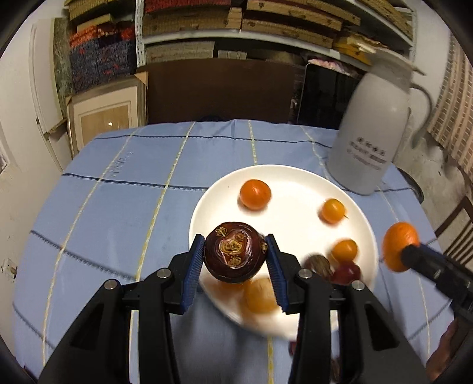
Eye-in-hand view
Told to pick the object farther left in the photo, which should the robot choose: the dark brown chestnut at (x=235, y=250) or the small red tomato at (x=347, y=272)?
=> The dark brown chestnut
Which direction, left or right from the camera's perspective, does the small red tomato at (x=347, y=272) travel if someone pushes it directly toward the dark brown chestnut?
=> Left
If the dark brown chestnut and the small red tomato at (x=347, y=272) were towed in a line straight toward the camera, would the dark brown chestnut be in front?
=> Yes
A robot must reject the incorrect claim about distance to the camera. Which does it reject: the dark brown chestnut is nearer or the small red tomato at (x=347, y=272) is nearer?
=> The small red tomato is nearer
